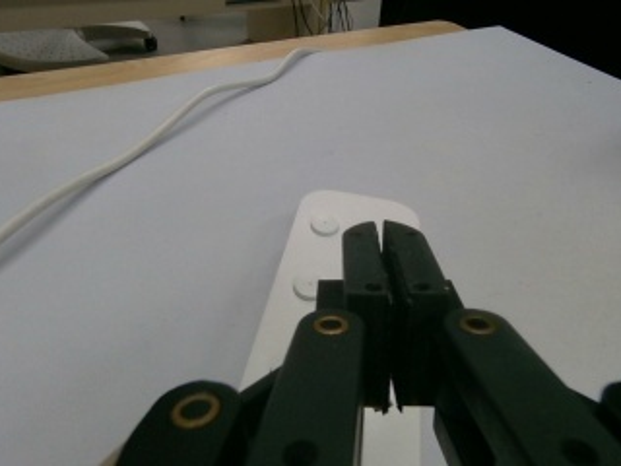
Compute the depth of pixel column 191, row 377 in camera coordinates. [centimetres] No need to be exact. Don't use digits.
Nineteen centimetres

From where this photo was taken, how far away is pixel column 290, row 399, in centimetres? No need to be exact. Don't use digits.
Six centimetres

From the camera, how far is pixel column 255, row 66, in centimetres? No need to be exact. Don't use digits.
Forty-two centimetres

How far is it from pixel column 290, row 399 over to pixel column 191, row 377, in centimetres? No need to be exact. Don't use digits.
Fifteen centimetres

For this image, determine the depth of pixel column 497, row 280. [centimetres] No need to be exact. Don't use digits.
Twenty-four centimetres

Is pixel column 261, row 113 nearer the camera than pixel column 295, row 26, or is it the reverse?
Pixel column 261, row 113

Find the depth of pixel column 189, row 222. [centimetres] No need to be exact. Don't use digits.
Twenty-six centimetres

